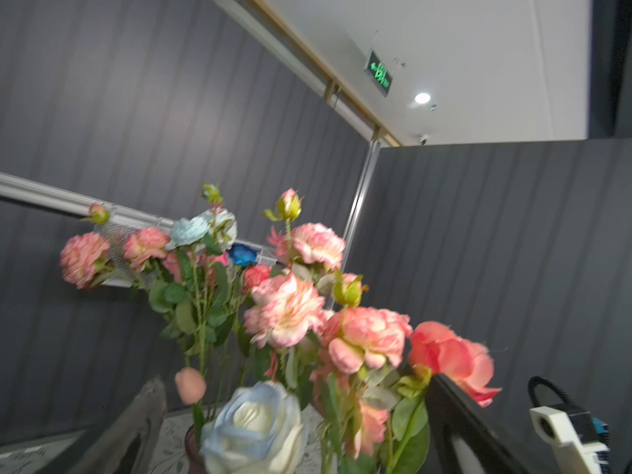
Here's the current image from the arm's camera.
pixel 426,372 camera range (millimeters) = 263
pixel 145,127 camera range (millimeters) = 531
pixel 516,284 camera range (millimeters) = 691
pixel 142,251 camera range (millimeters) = 391
